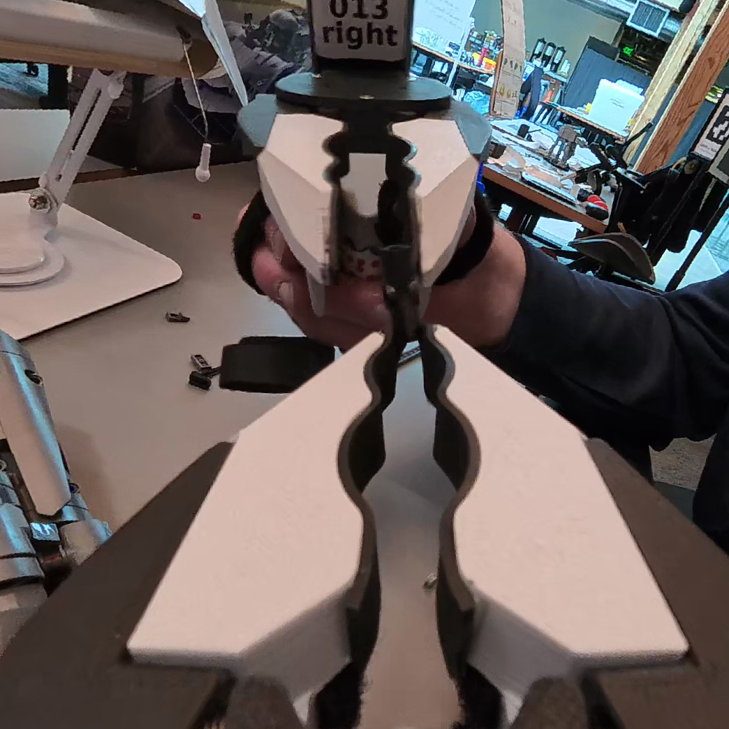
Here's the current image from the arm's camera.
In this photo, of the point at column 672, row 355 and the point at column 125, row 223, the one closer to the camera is the point at column 672, row 355.
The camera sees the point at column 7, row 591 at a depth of 6.7 inches.
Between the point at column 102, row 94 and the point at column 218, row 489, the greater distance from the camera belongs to the point at column 102, row 94.
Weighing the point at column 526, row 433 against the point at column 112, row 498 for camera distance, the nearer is the point at column 526, row 433.
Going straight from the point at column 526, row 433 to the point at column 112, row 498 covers 10.0 inches.
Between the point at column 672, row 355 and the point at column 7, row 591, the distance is 17.5 inches.
